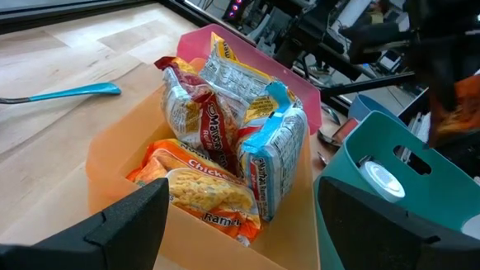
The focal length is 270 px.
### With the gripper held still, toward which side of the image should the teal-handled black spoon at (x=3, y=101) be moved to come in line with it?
right

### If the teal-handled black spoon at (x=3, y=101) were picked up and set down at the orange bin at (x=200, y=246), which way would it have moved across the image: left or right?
right

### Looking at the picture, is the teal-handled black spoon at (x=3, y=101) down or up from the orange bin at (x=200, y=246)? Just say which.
up

